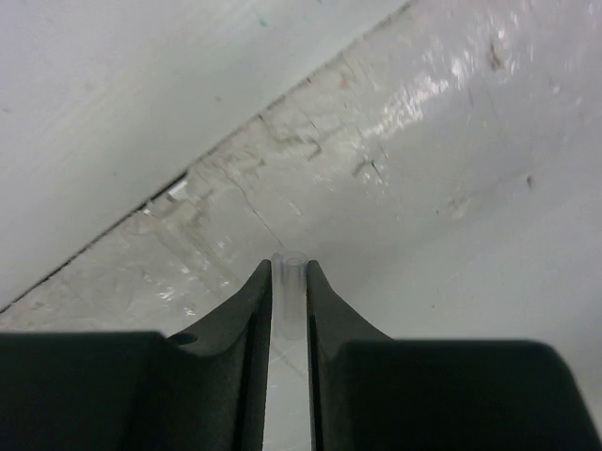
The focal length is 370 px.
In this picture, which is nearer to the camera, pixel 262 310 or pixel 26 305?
pixel 262 310

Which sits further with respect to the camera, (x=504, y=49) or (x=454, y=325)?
(x=454, y=325)

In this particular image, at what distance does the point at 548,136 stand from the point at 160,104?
0.173m

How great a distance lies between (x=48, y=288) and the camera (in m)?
0.172

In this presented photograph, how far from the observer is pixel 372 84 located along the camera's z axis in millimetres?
153

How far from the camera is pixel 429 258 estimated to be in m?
0.181

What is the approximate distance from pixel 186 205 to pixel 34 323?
98mm

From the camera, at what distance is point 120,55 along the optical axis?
0.482 ft

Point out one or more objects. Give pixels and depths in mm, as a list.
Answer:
- thin translucent pen (289, 287): 172 mm

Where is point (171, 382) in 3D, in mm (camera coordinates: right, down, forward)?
(-16, 18, 42)

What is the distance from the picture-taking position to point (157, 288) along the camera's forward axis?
175 mm

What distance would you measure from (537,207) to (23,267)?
0.813 feet

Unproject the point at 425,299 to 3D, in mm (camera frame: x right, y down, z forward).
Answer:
(61, 36, 188)

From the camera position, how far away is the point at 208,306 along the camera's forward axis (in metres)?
0.180

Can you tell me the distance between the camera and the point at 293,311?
0.504 feet

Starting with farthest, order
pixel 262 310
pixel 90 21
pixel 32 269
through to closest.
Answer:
pixel 32 269 → pixel 90 21 → pixel 262 310

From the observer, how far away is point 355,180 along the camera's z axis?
0.165m

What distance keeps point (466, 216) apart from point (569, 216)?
53 millimetres
